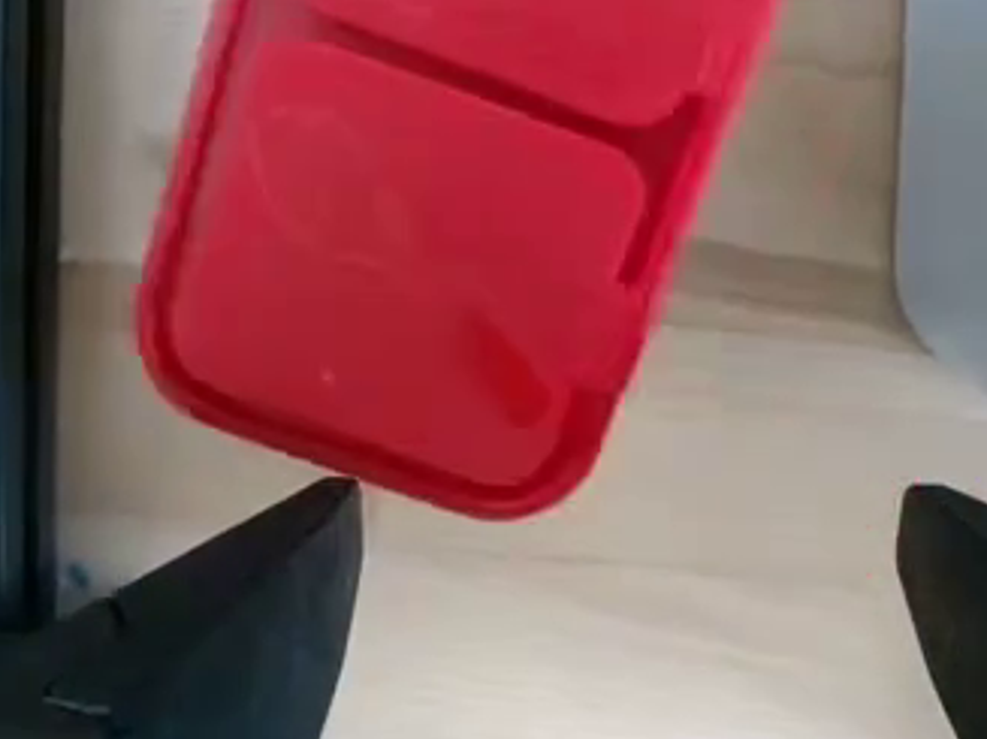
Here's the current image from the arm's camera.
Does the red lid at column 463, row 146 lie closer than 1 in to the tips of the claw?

No

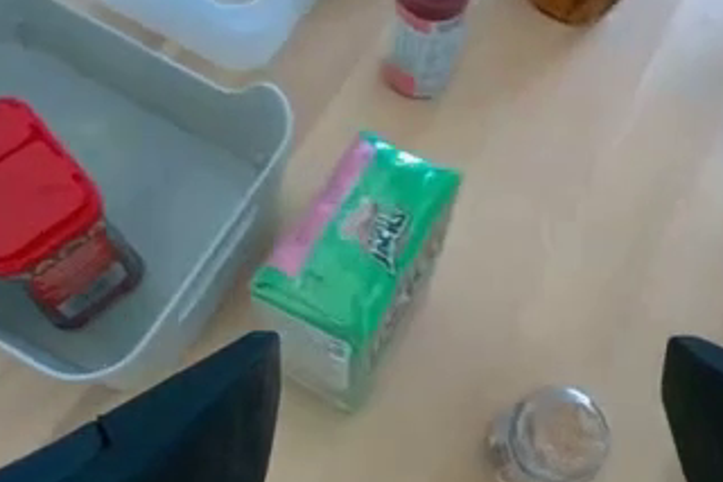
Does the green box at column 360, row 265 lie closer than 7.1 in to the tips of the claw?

Yes

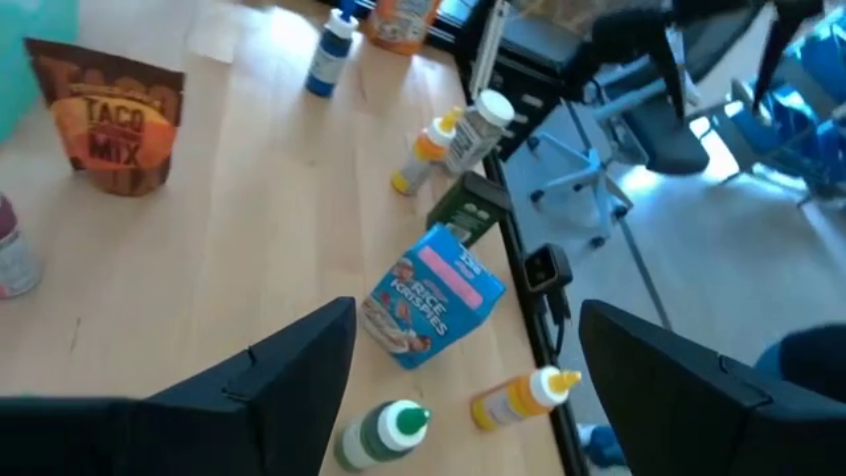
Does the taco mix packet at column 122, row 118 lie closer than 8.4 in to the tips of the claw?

No

